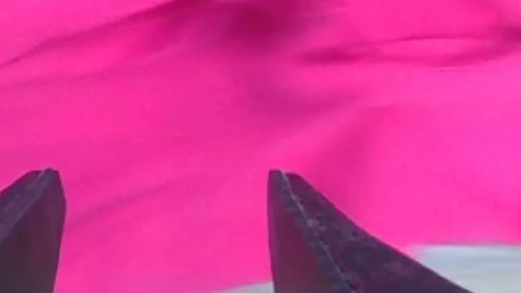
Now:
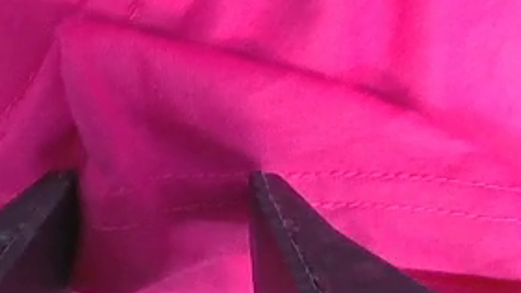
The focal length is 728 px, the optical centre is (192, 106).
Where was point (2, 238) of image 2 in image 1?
on the gripper
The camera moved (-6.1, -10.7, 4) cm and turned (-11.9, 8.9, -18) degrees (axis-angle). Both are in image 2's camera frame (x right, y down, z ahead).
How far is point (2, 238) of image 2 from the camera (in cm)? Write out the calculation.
Match in image 1: it moves with the camera, so can't triangulate
Estimated depth ≈ 10.4 cm
